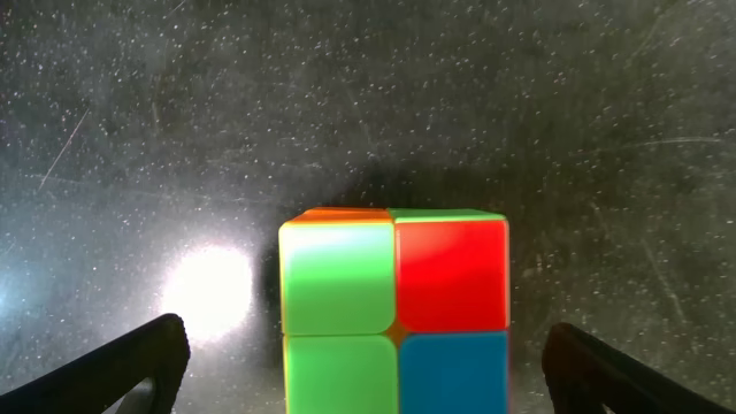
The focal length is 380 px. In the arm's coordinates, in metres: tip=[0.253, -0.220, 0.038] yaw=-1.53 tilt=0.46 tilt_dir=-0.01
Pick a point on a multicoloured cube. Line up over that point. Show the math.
Multicoloured cube: pixel (395, 271)
Going straight down, the gripper lands at: (367, 326)
Gap right in the picture ≈ 0.005 m
Gap up in the picture ≈ 0.018 m
Picture right, in the arm's axes = (cos(yaw), sin(yaw)) = (cos(-1.53), sin(-1.53)) = (0.041, -0.999)
Picture up, in the arm's axes = (-sin(yaw), cos(yaw)) = (0.999, 0.041)
Move = gap right × picture right + gap up × picture up = 0.005 × (0.041, -0.999) + 0.018 × (0.999, 0.041) = (0.018, -0.004) m
New position = tip + move = (0.253, -0.220) + (0.018, -0.004) = (0.271, -0.224) m
Length of the move = √(0.018² + (-0.004)²) = 0.018 m
Lined up to begin with (within 0.02 m)? 0.018 < 0.02, so yes
